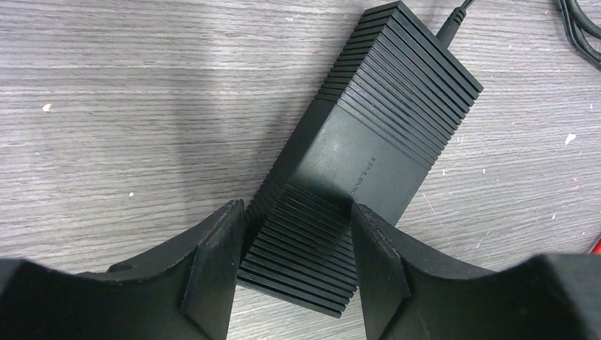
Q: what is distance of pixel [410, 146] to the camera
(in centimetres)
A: 15.2 cm
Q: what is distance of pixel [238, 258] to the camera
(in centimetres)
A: 13.1 cm
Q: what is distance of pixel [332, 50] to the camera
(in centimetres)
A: 15.4 cm
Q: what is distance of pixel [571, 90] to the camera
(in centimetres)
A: 21.9 cm
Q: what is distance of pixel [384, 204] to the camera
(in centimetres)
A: 15.6 cm
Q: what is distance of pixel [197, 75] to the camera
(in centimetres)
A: 13.7 cm
